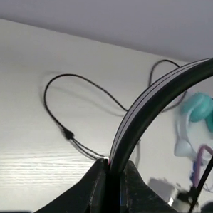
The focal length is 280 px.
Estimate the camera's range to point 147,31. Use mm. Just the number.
715
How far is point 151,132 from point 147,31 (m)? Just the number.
0.254
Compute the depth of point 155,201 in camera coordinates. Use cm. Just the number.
8.5
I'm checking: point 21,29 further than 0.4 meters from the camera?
yes
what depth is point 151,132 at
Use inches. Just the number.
27.0
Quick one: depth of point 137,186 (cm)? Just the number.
10.0
